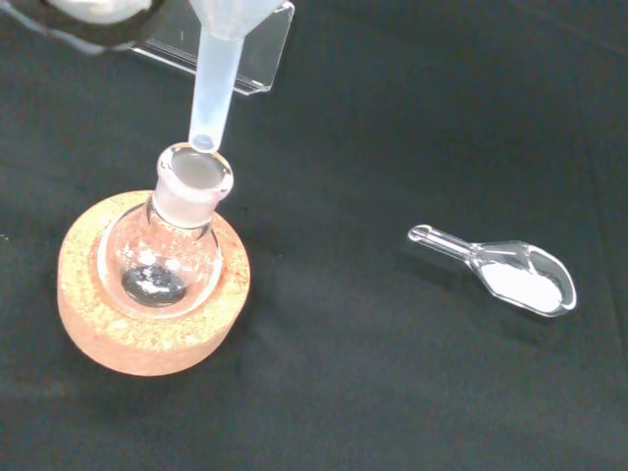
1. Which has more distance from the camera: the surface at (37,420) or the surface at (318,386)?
the surface at (318,386)
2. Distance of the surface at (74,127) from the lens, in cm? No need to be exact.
about 31 centimetres
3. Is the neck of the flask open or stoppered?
The flask's neck is open, with no stopper in it.
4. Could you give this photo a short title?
Lab glassware on dark cloth
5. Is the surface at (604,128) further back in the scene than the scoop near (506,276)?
yes
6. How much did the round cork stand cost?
I can't tell its cost from a photo.
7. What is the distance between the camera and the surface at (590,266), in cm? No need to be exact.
about 40 centimetres
